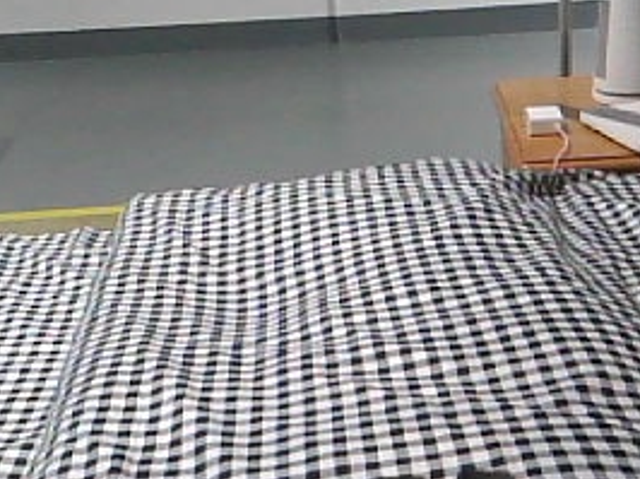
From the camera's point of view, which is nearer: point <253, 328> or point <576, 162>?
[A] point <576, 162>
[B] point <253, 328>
[B] point <253, 328>

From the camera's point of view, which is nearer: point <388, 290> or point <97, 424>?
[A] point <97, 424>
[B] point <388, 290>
[A] point <97, 424>

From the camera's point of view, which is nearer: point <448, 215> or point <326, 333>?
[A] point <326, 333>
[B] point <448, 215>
[A] point <326, 333>

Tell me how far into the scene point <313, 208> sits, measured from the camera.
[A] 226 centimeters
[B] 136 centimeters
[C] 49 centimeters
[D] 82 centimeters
[B] 136 centimeters

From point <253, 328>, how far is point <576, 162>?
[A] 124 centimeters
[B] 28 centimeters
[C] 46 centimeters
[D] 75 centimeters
[D] 75 centimeters

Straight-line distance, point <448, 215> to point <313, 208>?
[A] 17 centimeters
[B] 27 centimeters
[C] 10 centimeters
[A] 17 centimeters

